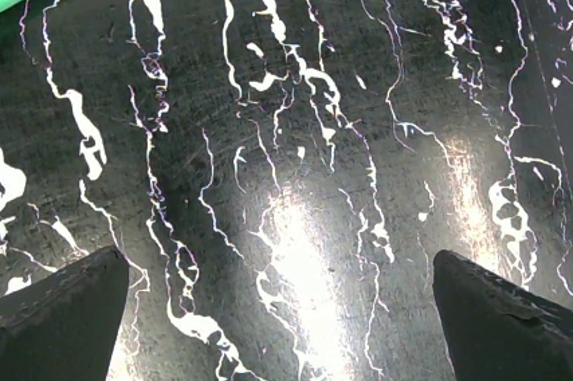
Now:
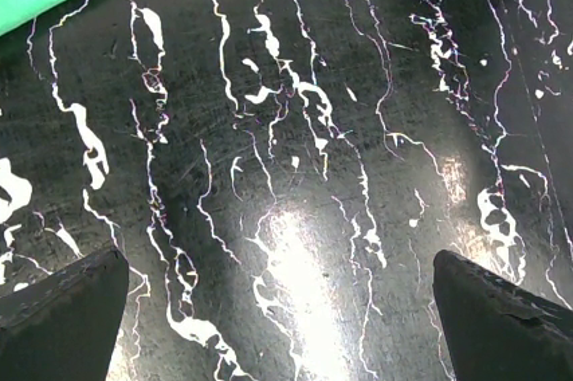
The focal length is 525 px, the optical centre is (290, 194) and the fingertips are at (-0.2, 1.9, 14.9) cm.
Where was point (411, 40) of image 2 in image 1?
[423, 25]
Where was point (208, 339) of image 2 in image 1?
[210, 335]
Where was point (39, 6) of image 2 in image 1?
out of view
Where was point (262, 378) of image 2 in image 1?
[264, 376]
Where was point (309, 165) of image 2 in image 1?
[315, 156]
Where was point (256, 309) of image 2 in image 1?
[260, 304]
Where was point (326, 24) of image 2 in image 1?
[335, 7]
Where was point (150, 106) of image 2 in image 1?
[150, 93]
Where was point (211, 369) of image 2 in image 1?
[212, 366]
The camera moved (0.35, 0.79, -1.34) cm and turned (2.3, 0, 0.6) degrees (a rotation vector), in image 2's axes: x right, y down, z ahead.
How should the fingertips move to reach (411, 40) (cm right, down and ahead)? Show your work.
Match in image 1: (423, 25)
Lens distortion: small
Corrected for the turn = (423, 25) rotated by (-2.3, 0, -0.6) degrees = (420, 47)
Disparity in x = 420 - 411 = 9 px, too small to triangulate
Estimated depth ~ 35.9 cm
Right of the camera = (x - centre x) * depth / focal length = (411 - 290) * 35.9 / 525 = 8.3 cm
Down from the camera = (y - centre y) * depth / focal length = (40 - 194) * 35.9 / 525 = -10.5 cm
Offset = (right, down, depth) - fingertips = (8.3, -10.5, 35.9) - (-0.2, 1.9, 14.9) = (8.5, -12.4, 21.0) cm
Would closing now pinch that exact spot? no
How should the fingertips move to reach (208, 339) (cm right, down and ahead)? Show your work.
Match in image 1: (210, 335)
Lens distortion: small
Corrected for the turn = (210, 335) rotated by (-2.3, 0, -0.6) degrees = (211, 359)
Disparity in y = 359 - 339 = 20 px
Pixels from centre = 359 - 194 = 165 px
Depth = (focal length * move down - pixels from centre * move ahead) / disparity = (525 * 0.79 - 165 * (-1.34)) / 20 = (414.75 - (-221.1)) / 20 = 635.85 / 20 = 31.8 cm
Right of the camera = (x - centre x) * depth / focal length = (208 - 290) * 31.8 / 525 = -5.0 cm
Down from the camera = (y - centre y) * depth / focal length = (339 - 194) * 31.8 / 525 = 8.8 cm
Offset = (right, down, depth) - fingertips = (-5.0, 8.8, 31.8) - (-0.2, 1.9, 14.9) = (-4.8, 6.9, 16.9) cm
Would closing now pinch that exact spot? no
